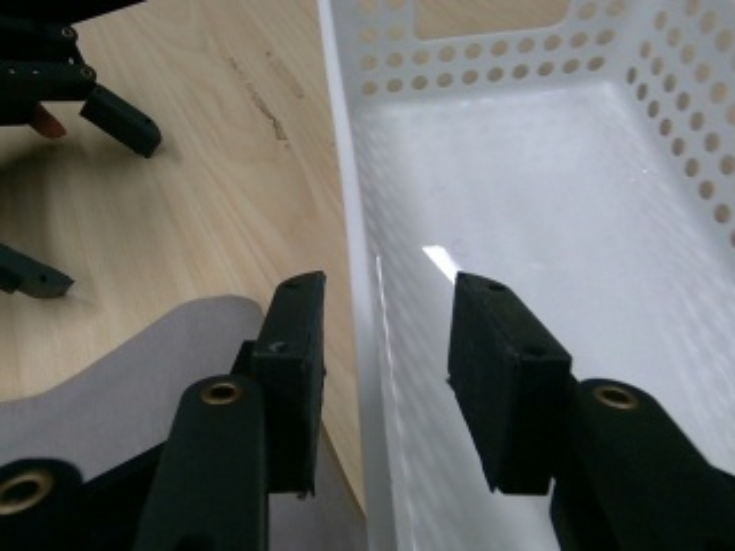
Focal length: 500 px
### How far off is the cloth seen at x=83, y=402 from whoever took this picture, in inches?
about 6.8 inches

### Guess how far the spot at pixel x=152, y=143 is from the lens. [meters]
about 0.271 meters

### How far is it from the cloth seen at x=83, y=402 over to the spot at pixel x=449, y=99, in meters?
about 0.229 meters

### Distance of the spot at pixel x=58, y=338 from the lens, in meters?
about 0.218 meters

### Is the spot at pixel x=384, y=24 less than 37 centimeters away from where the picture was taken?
yes

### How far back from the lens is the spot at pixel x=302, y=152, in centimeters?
about 27.9 centimeters

